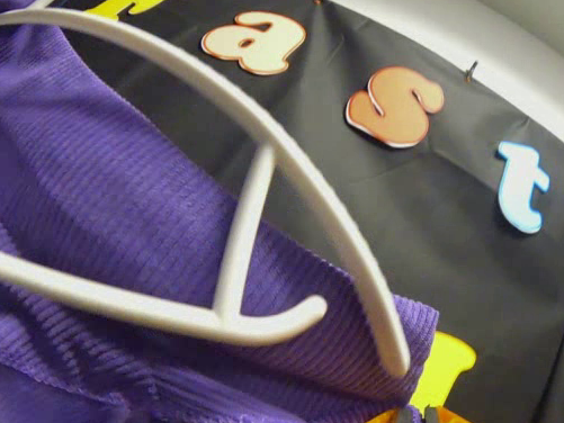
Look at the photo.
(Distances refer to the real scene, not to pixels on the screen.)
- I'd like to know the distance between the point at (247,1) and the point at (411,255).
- 852 millimeters
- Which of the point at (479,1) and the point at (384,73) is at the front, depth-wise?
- the point at (384,73)
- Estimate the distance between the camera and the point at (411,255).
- 666 millimeters
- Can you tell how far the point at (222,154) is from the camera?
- 675 millimeters
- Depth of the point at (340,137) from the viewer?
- 724 millimeters
